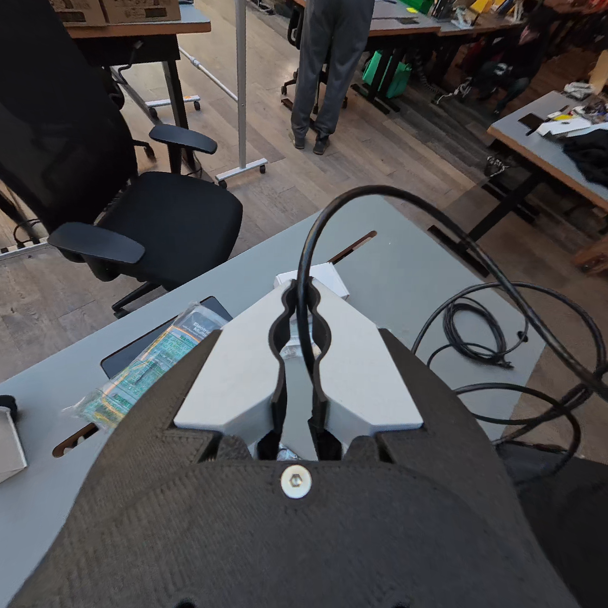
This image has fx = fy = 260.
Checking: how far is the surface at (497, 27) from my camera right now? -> about 2.76 meters
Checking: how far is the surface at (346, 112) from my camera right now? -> about 2.66 meters
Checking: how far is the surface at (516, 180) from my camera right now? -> about 2.71 meters
